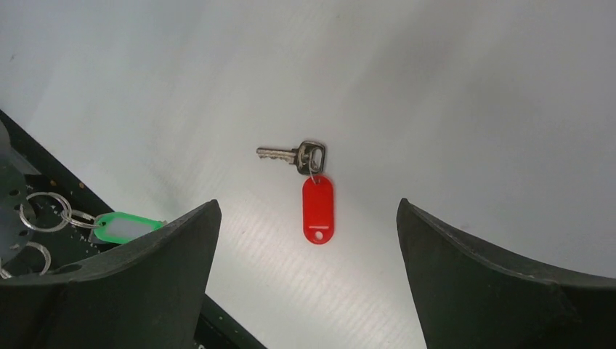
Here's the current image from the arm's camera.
Question: Is the silver key at [300, 156] within 2.7cm of the gripper's line of approach?
Answer: No

Question: How far should the end effector advance along its axis to be level with the silver key at [300, 156] (centimetres)?
Answer: The silver key at [300, 156]: 7.3cm.

Question: Fingers closer to the red key at [317, 190] or the green key at [125, 227]?
Answer: It would be the red key.

